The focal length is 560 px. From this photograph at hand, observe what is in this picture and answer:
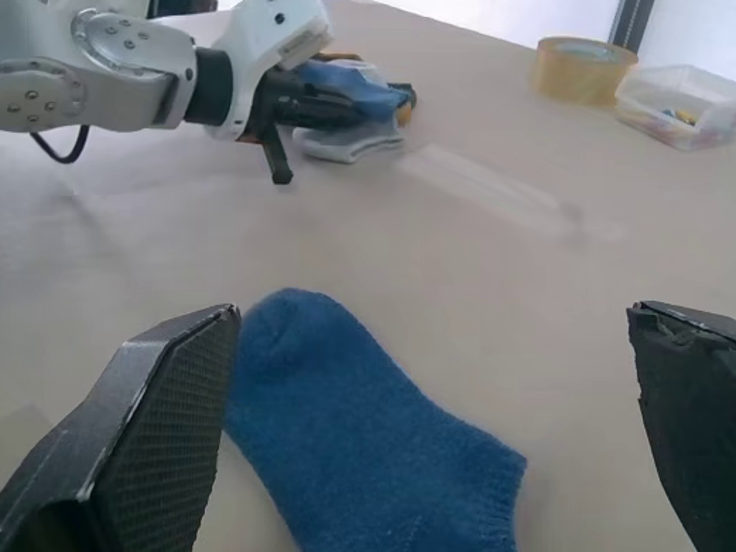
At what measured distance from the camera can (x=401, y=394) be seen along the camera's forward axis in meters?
0.239

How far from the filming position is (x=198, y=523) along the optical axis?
0.264 ft

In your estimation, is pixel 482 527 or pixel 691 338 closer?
pixel 691 338

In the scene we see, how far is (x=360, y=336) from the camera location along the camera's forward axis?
0.258m

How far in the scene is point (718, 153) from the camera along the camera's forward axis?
0.509 metres

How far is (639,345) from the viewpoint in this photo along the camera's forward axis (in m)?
0.093

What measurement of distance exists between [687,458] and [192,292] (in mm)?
261

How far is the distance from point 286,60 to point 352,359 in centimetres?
21.2

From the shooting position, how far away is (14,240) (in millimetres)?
327

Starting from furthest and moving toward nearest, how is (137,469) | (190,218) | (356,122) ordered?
1. (356,122)
2. (190,218)
3. (137,469)

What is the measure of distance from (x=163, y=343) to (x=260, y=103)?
12.72 inches

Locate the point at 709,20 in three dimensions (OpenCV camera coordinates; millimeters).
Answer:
(482, -361, 756)

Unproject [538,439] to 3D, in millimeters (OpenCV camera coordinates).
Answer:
(72, 69, 234)

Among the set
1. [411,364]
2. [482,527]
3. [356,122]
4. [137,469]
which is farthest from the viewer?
[356,122]

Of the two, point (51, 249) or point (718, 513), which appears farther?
point (51, 249)

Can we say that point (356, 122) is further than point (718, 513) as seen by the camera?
Yes

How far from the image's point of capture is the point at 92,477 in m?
0.058

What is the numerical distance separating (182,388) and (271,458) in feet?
0.498

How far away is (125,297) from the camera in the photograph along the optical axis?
293 millimetres

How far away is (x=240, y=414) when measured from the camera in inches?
9.11

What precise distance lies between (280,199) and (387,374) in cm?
17.9

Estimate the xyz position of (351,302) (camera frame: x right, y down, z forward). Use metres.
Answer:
(-0.009, 0.014, 0.299)
